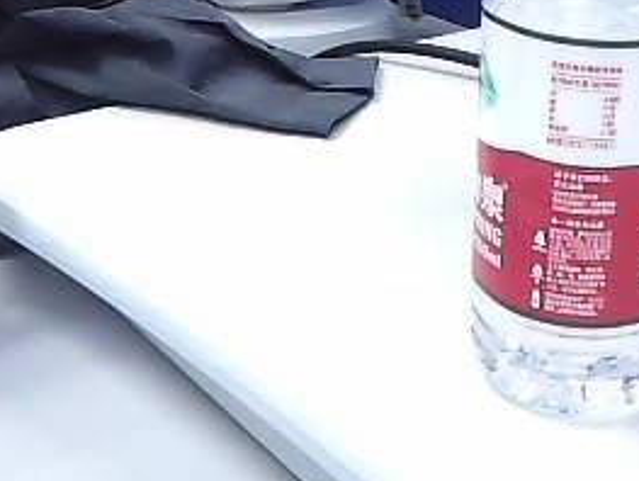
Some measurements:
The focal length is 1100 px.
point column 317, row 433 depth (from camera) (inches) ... 14.0
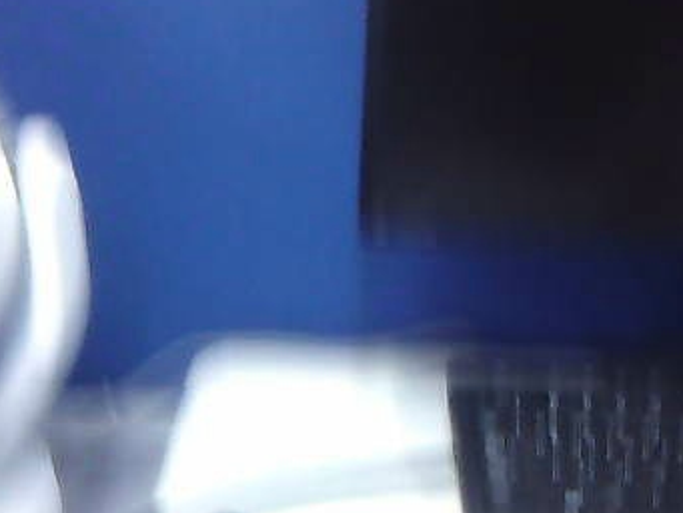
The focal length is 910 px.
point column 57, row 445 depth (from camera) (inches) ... 22.5
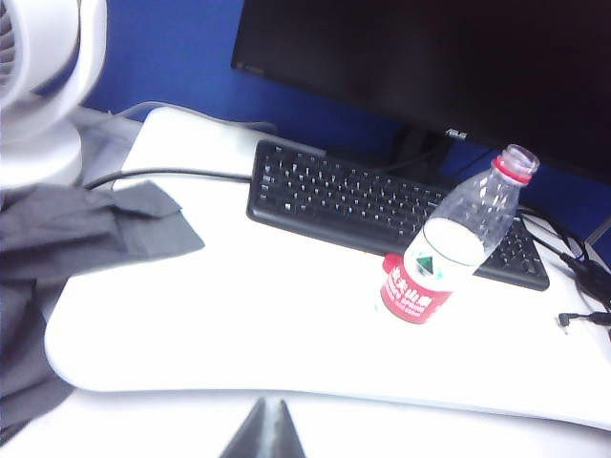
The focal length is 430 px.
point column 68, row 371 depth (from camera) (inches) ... 12.7
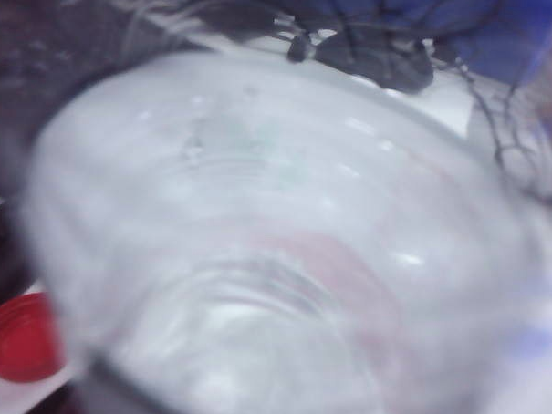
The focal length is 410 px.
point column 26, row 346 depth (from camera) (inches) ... 5.8
